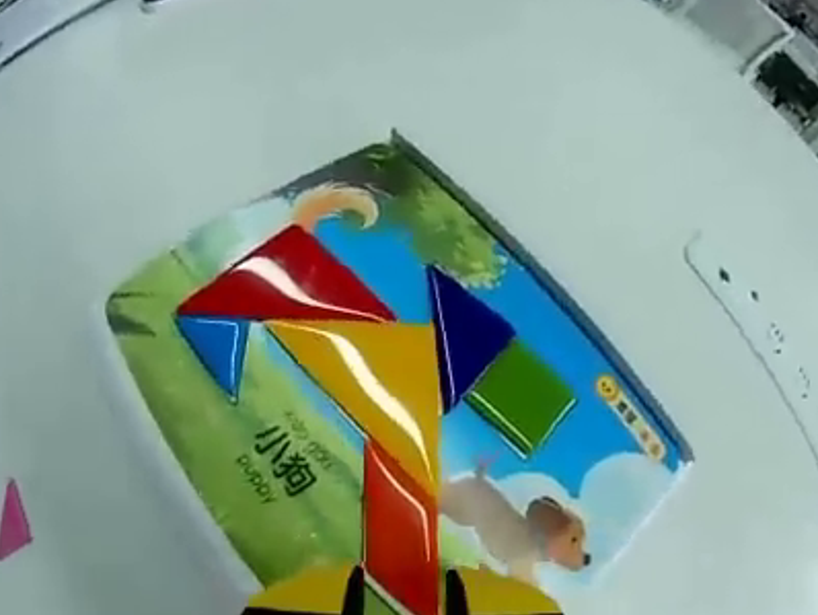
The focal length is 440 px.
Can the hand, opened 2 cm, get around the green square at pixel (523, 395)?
No
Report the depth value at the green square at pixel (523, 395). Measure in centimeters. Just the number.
15.2
